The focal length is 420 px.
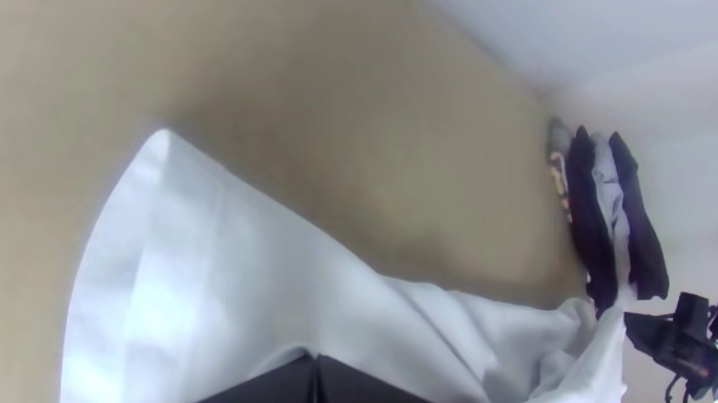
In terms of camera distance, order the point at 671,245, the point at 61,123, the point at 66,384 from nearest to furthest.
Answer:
1. the point at 66,384
2. the point at 61,123
3. the point at 671,245

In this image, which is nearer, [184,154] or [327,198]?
[184,154]

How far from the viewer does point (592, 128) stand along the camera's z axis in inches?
42.95

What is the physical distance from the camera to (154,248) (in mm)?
124

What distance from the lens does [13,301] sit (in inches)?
3.84

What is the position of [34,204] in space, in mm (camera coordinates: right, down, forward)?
(-109, -3, 111)

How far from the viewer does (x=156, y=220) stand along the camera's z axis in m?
0.126

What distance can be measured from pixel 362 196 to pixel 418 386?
0.360 ft

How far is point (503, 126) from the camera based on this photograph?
47.4 cm

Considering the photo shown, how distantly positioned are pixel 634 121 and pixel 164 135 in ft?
5.016

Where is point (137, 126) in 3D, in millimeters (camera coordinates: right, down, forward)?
(-87, -32, 149)

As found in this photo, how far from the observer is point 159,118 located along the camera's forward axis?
0.519 ft

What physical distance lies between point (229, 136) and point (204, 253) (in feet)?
0.229

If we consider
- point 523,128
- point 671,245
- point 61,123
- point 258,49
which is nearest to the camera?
point 61,123

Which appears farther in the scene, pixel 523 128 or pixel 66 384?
pixel 523 128

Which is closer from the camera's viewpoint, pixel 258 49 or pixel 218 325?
pixel 218 325

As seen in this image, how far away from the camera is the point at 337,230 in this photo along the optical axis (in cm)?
21.7

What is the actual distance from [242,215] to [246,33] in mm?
119

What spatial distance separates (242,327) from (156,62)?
0.121 meters

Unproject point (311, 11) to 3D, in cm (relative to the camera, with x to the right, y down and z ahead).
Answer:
(-2.8, -12.8, 25.8)

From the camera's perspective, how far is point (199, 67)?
0.590 feet

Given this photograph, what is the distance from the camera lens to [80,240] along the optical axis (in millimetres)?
122

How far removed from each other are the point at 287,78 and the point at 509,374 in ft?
0.844
